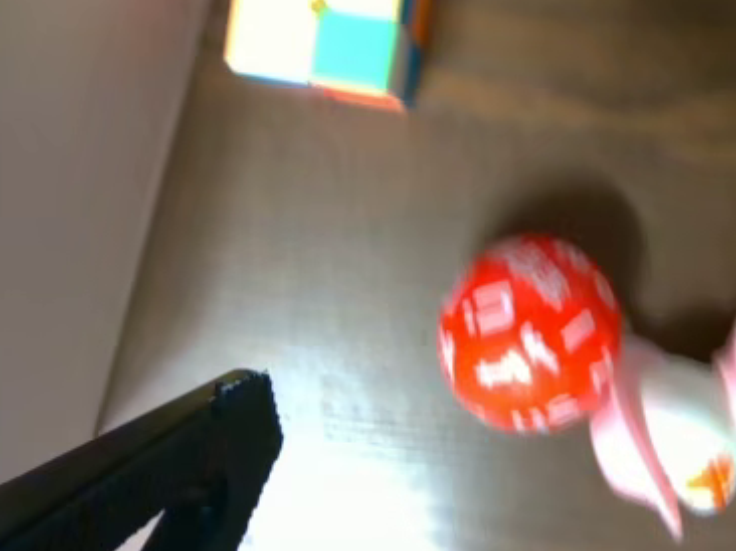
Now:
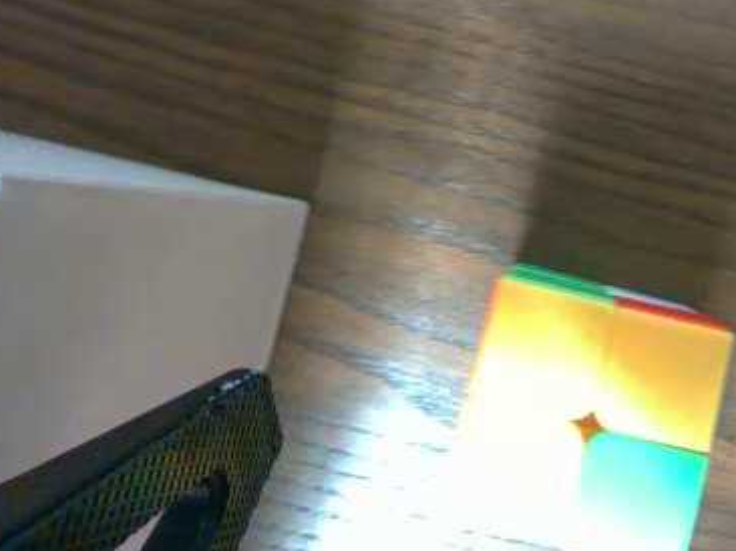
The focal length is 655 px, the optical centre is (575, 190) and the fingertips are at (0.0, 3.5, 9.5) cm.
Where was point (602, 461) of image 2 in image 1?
[329, 28]
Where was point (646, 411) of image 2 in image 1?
out of view
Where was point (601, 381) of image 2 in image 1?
out of view
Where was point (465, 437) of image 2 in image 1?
[241, 14]
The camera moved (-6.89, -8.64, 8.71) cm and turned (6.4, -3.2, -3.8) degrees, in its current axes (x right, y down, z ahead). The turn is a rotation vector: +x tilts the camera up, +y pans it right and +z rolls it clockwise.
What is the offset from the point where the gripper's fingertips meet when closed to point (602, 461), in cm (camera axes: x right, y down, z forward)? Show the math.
Match in image 1: (329, 28)
Lens distortion: small
Without the rotation = (329, 28) rotated by (-6.4, 3.2, 3.8) degrees = (383, 92)
Parallax in y = 92 - 461 = -369 px
Pixels from centre = 92 - 190 = -98 px
Depth = (focal length × move down - pixels from centre × move ahead) / parallax = (655 × (-8.64) - (-98) × 8.71) / (-369) = (-5659.2 - (-853.58)) / (-369) = -4805.62 / (-369) = 13.0 cm
Right of the camera = (x - centre x) × depth / focal length = (602 - 575) × 13.0 / 655 = 0.5 cm
Down from the camera = (y - centre y) × depth / focal length = (461 - 190) × 13.0 / 655 = 5.4 cm
From the fingertips = (right, down, depth) - fingertips = (0.5, 5.4, 13.0) - (0.0, 3.5, 9.5) = (0.5, 1.9, 3.5) cm
Between the fingers? no
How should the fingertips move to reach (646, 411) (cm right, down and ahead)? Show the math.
Match in image 1: out of view, so can't triangulate
Estimated depth ≈ 12.9 cm
Right of the camera = (x - centre x) × depth / focal length = (646 - 575) × 12.9 / 655 = 1.4 cm
Down from the camera = (y - centre y) × depth / focal length = (411 - 190) × 12.9 / 655 = 4.4 cm
From the fingertips = (right, down, depth) - fingertips = (1.4, 4.4, 12.9) - (0.0, 3.5, 9.5) = (1.4, 0.9, 3.4) cm
Between the fingers? no
